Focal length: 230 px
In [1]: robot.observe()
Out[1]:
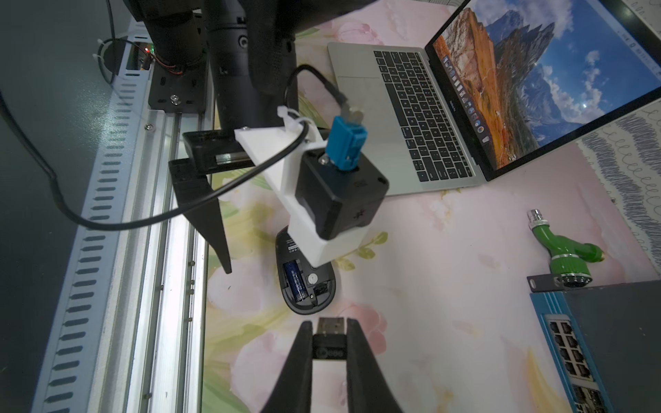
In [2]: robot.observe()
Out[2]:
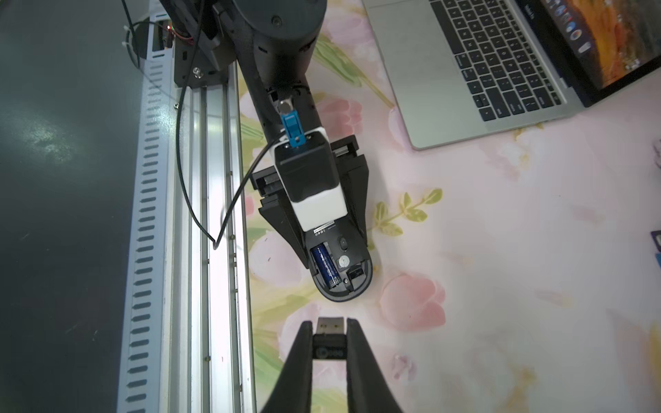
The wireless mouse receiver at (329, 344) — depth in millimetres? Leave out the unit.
89
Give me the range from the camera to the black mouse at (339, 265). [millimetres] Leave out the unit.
218
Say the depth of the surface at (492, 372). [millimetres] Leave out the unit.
221
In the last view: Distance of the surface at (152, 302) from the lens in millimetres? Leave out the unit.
246
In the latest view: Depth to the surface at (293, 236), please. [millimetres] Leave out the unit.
216
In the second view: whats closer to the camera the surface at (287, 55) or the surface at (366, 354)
surface at (366, 354)
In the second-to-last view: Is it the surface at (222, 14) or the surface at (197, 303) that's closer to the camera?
surface at (222, 14)
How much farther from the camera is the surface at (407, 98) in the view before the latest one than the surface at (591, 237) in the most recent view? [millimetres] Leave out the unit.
175
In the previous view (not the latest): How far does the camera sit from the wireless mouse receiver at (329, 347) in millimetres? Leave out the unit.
87
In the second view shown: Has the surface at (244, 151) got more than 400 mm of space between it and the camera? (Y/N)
N
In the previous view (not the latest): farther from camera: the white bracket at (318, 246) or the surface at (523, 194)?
surface at (523, 194)
